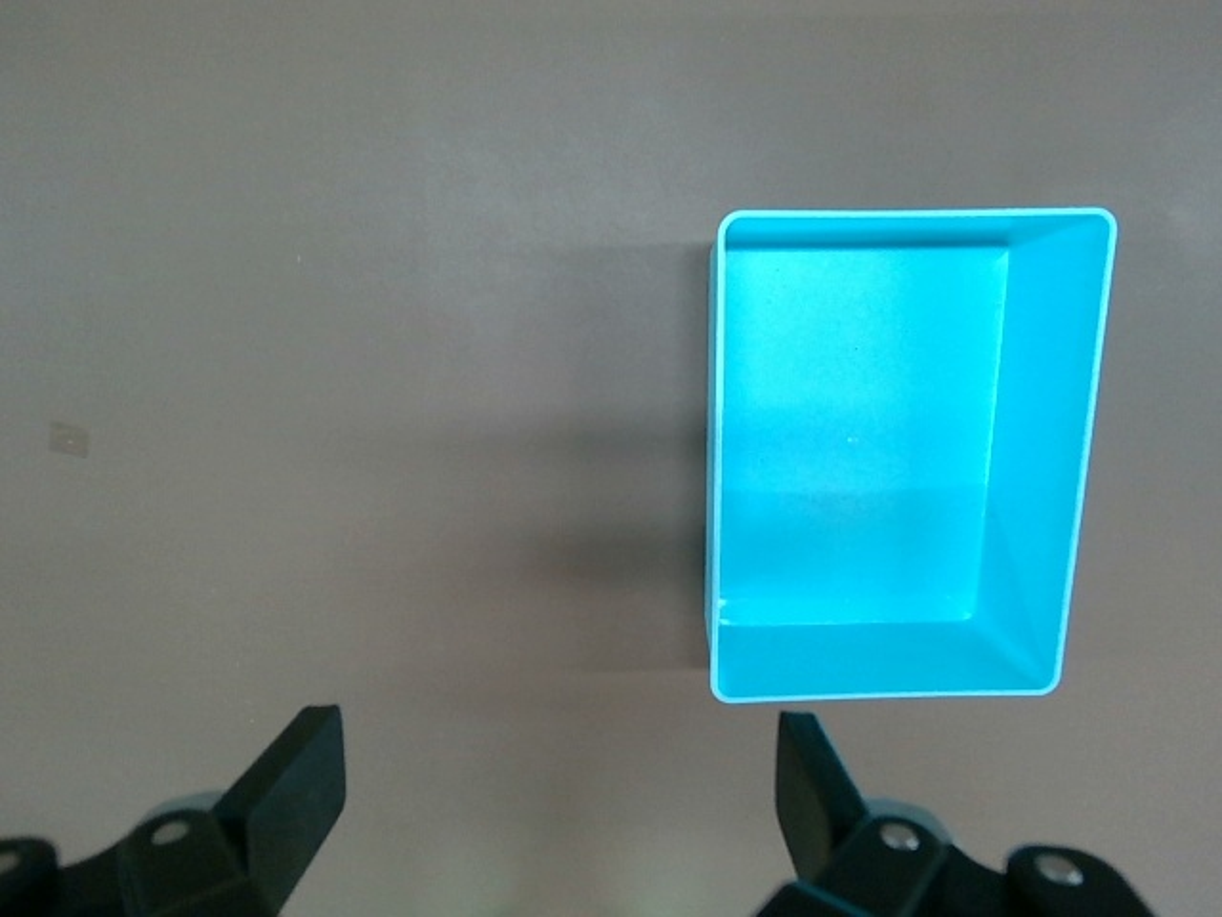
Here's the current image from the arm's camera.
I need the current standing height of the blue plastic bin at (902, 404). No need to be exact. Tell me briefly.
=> It stands 4 inches high.
